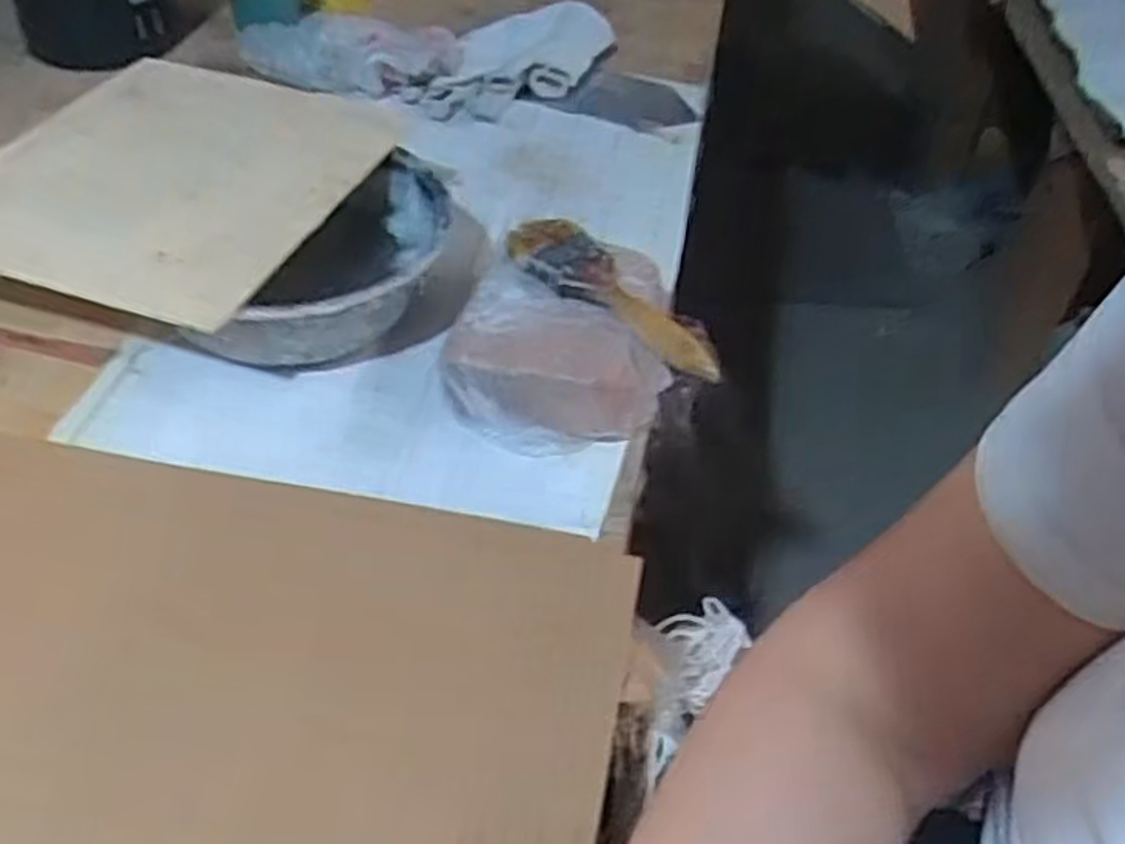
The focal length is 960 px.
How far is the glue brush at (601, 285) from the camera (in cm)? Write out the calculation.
Opposite edges: (510, 230), (722, 372)
Actual size across the line of sight ≈ 16.0 cm
Size in the image = √((722 − 510)² + (372 − 230)²) = 255 px
Distance from the camera = focal length × actual size ÷ size in the image = 960 × 16.0 ÷ 255 = 60.2 cm
